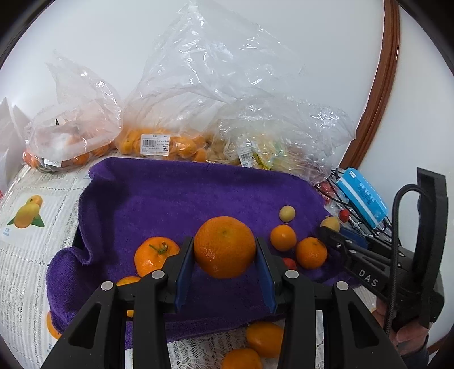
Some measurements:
(1) Is the claim 'the small orange at (x=311, y=253) is nearer the camera than the larger orange at (x=224, y=242)' false?
1. yes 2. no
Solution: 1.
(2) Is the larger orange at (x=224, y=242) the wrong answer to 'which is more to the left in this image, the larger orange at (x=224, y=242) or the small orange at (x=311, y=253)?'
1. no 2. yes
Solution: 1.
